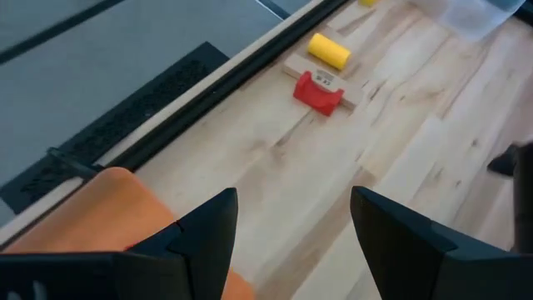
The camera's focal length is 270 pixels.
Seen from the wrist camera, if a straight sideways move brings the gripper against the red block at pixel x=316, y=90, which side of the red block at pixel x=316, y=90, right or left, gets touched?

Left

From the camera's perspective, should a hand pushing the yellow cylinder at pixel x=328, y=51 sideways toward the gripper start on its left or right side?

Right

